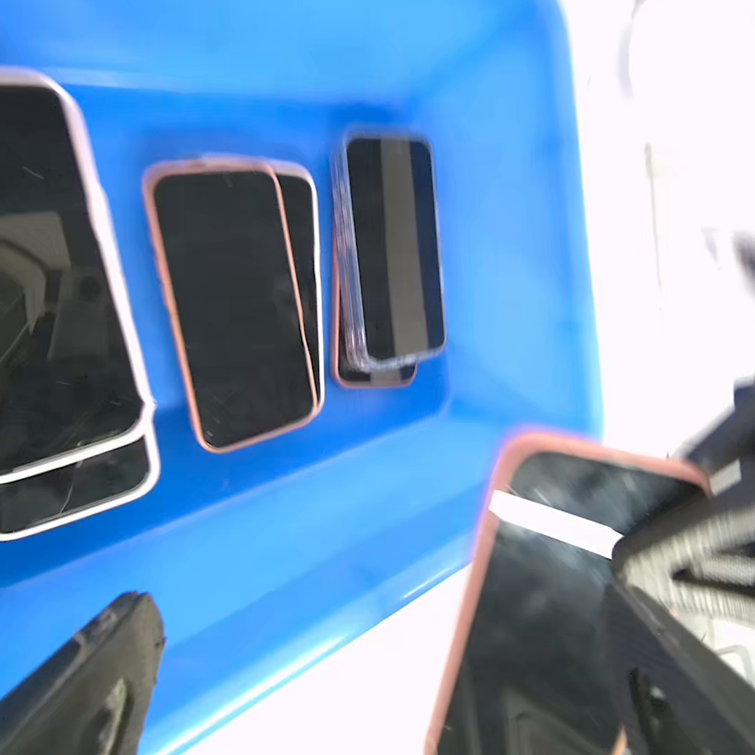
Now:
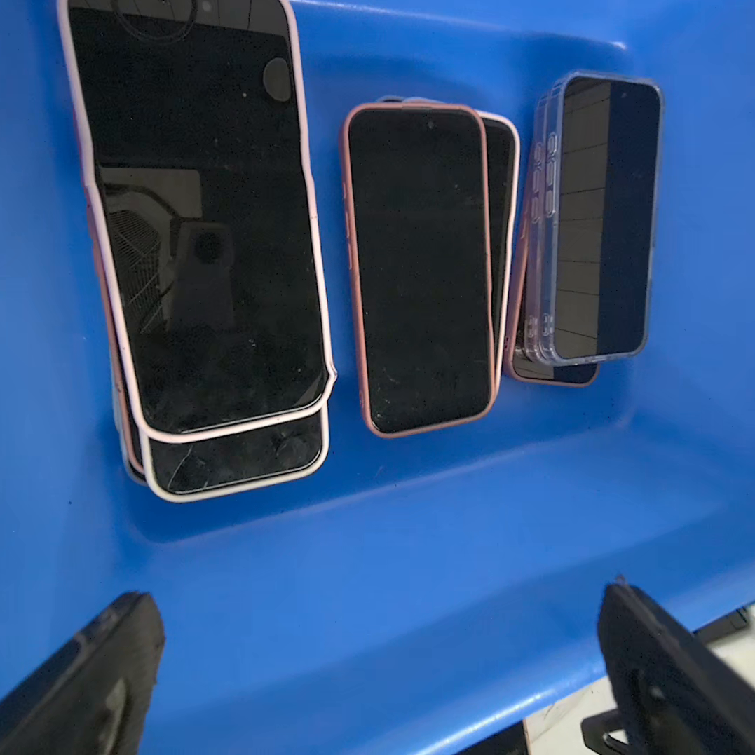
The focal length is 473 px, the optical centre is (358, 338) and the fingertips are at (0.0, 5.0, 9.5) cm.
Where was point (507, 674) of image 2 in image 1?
[323, 620]
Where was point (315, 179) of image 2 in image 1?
[117, 233]
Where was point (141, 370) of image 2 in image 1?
out of view
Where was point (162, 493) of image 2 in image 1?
out of view
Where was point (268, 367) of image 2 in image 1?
[84, 404]
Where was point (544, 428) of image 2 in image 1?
[371, 423]
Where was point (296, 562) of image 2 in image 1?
[141, 570]
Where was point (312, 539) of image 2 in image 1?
[150, 551]
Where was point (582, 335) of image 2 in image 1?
[388, 340]
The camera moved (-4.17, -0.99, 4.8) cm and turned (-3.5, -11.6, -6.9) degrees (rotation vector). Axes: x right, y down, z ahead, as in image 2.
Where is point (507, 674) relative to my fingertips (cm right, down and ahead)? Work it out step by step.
Match in image 1: (323, 620)
Lens distortion: small
Without the rotation = (323, 620) rotated by (3.5, 11.6, 6.9) degrees = (388, 582)
Disparity in x = 388 - 507 = -119 px
Pixels from centre = 388 - 358 = 30 px
Depth = (focal length * move right - pixels from centre * move ahead) / disparity = (473 * (-4.17) - 30 * 4.8) / (-119) = (-1972.41 - 144) / (-119) = -2116.41 / (-119) = 17.8 cm
Right of the camera: about 5.6 cm
Down from the camera: about 11.9 cm
From the fingertips = (right, down, depth) - fingertips = (5.6, 11.9, 17.8) - (0.0, 5.0, 9.5) = (5.6, 6.9, 8.3) cm
If I closed now, would that point be between the fingertips? no
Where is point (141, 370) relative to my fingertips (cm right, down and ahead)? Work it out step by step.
Match in image 1: out of view, so can't triangulate
Estimated depth: about 17.3 cm
Right of the camera = (x - centre x) * depth / focal length = (141 - 358) * 17.3 / 473 = -7.9 cm
Down from the camera = (y - centre y) * depth / focal length = (370 - 338) * 17.3 / 473 = 1.2 cm
From the fingertips = (right, down, depth) - fingertips = (-7.9, 1.2, 17.3) - (0.0, 5.0, 9.5) = (-7.9, -3.8, 7.8) cm
If I closed now, would that point be between the fingertips? no
